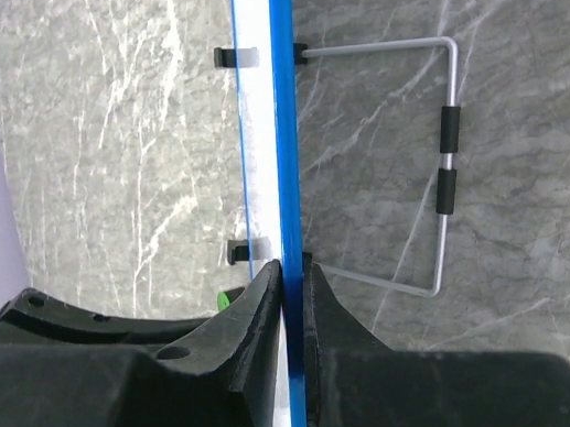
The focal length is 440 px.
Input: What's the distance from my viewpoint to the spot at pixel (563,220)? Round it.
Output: I'd estimate 21 cm.
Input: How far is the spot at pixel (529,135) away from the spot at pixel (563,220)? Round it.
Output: That's roughly 5 cm.
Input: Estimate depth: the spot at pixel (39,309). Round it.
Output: Its depth is about 22 cm.
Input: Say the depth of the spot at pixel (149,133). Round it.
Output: 43 cm, roughly.
